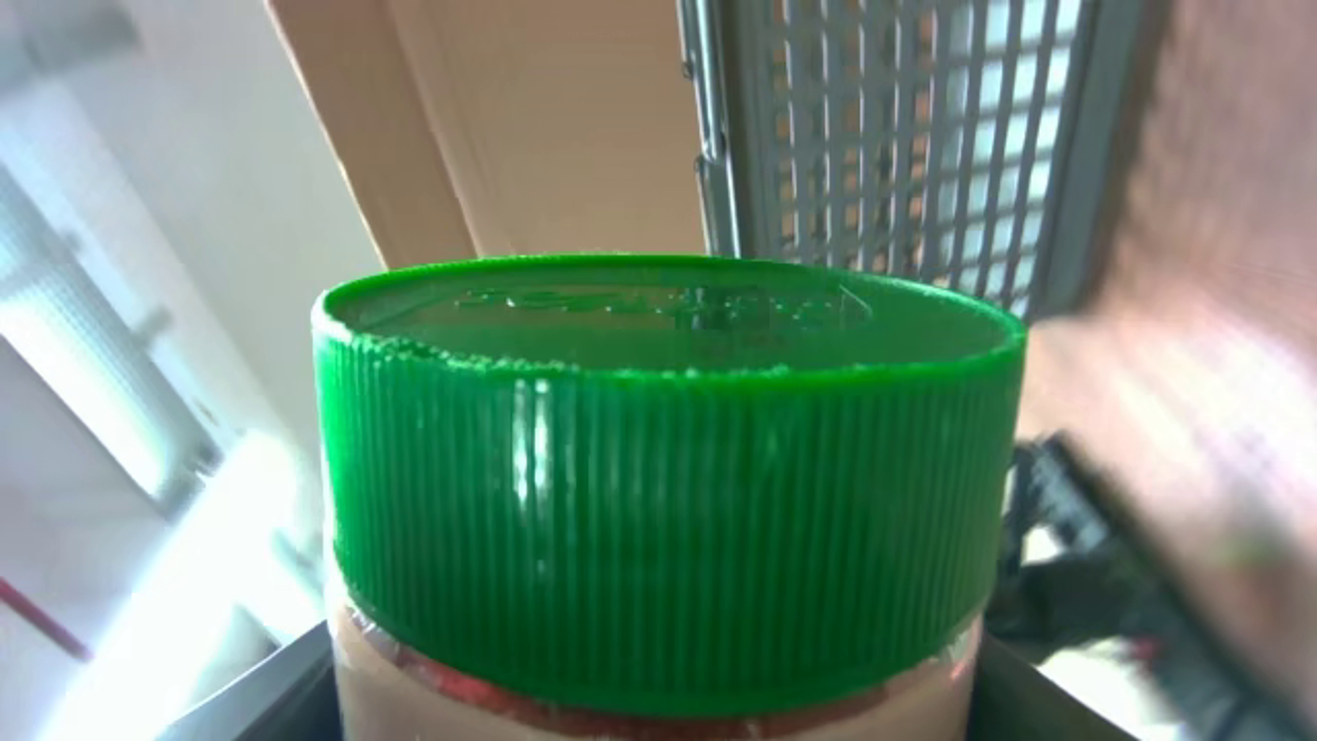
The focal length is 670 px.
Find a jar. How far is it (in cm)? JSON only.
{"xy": [669, 449], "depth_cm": 5.1}
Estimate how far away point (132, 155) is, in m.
2.317
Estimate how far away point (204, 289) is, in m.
2.578
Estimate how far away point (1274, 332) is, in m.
0.360
